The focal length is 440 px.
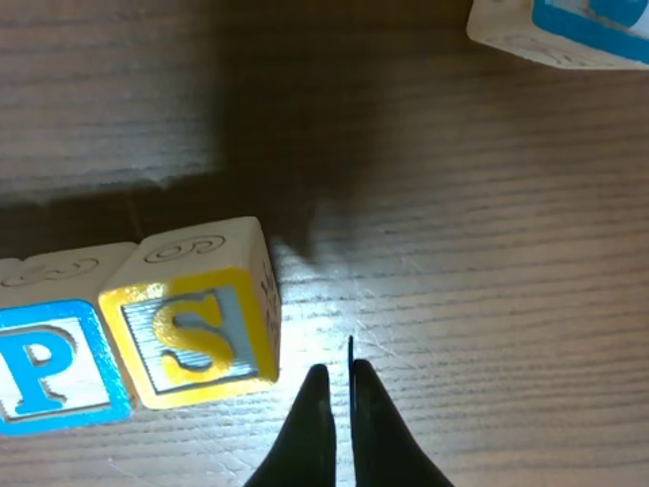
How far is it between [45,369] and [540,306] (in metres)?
0.126

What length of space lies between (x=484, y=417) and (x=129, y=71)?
5.59 inches

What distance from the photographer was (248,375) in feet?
0.301

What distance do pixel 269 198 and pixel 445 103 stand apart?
1.91 inches

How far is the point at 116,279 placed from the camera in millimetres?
87

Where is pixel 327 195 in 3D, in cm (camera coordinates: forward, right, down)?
(11.1, 0.1, -1.2)

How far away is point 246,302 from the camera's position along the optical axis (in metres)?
0.086

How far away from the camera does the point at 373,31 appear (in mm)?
98

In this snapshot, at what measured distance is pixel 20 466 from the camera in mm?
136

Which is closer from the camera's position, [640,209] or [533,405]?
[640,209]

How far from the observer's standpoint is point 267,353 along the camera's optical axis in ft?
0.297

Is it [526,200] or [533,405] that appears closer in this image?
[526,200]

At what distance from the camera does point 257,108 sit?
0.102 m

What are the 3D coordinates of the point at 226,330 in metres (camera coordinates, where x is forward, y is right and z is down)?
(0.088, -0.019, 0.017)

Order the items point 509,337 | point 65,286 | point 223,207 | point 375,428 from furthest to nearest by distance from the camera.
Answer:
1. point 509,337
2. point 223,207
3. point 65,286
4. point 375,428

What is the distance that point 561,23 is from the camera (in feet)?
0.235

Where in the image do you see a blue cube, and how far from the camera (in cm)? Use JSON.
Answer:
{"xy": [592, 29], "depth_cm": 7.2}

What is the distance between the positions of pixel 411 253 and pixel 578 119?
0.054 meters
